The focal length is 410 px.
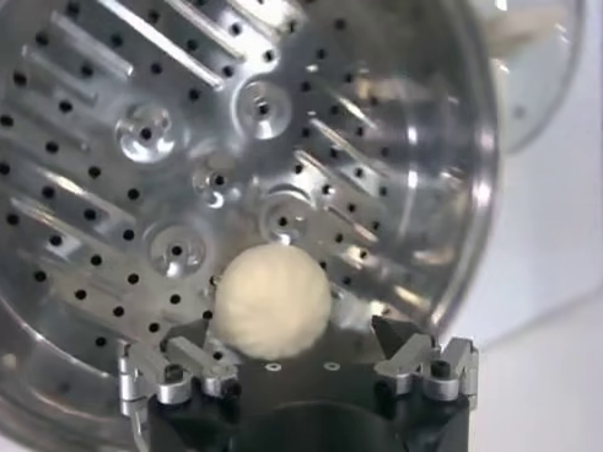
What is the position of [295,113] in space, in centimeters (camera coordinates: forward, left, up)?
(25.8, 0.4, 7.1)

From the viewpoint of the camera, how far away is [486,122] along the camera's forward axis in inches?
8.94

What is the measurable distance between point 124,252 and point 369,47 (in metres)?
0.199

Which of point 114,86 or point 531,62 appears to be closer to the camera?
point 114,86

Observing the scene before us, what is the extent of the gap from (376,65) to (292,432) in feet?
0.728

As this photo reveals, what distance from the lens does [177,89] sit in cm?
23.3

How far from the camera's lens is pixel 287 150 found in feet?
0.854

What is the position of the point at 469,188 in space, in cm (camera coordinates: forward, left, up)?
(24.6, -9.9, 2.2)

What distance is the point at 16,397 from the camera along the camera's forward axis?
0.586ft

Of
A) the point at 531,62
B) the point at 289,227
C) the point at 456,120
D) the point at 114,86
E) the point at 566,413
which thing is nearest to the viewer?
the point at 114,86

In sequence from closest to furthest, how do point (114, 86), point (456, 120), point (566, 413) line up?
point (114, 86) → point (456, 120) → point (566, 413)

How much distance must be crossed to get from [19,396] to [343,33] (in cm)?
26.6

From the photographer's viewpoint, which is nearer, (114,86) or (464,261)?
(114,86)

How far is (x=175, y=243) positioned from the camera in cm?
25.2

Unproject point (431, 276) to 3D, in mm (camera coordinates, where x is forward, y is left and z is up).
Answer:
(263, -82, -33)

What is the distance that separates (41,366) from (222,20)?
0.739 feet

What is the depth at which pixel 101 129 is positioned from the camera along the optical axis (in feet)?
0.732

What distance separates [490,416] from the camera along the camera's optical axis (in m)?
0.478

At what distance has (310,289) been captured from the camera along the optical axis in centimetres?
24.3

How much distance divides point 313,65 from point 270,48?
29mm

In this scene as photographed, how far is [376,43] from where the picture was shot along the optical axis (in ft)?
0.840

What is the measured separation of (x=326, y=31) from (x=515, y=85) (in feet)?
1.184

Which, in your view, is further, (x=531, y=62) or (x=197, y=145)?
(x=531, y=62)
